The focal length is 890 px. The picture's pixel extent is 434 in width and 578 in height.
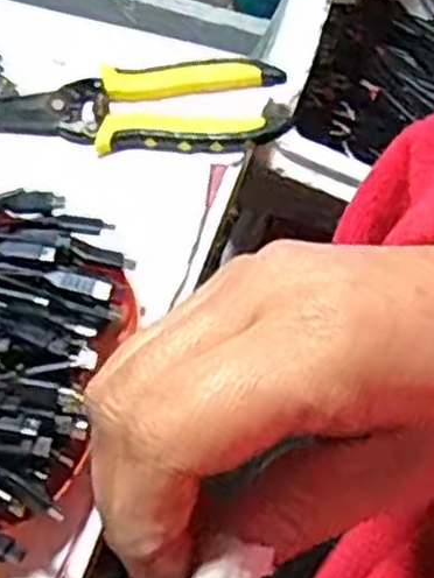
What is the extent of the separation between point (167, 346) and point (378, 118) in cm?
42.6

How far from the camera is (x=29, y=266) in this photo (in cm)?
39.3

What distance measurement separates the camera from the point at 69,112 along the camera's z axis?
47.9cm

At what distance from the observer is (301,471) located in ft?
0.676

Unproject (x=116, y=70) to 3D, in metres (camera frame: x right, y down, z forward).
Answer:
(-0.056, -0.121, 0.484)

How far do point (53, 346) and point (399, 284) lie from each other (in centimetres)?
19.6

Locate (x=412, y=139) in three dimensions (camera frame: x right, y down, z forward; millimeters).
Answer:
(62, -47, 281)

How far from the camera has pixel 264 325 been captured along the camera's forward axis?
0.632 ft

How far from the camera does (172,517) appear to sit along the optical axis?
0.189 m

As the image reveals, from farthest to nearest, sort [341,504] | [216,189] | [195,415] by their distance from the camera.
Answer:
[216,189]
[341,504]
[195,415]

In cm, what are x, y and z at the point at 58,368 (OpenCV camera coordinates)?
(-6.4, 3.2, 36.7)

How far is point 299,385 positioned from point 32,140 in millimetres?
330

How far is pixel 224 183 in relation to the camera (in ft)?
1.517

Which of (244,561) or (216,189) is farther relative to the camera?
(216,189)

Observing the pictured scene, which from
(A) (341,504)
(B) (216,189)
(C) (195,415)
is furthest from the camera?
(B) (216,189)

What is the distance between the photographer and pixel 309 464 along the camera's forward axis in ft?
0.678

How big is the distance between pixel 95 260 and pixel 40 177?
9.1 centimetres

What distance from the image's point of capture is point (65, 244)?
0.405 metres

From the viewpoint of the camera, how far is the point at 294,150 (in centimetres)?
51.2

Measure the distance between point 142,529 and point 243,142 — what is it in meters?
0.306

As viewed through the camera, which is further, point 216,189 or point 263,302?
point 216,189

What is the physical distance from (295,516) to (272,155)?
33.6 centimetres
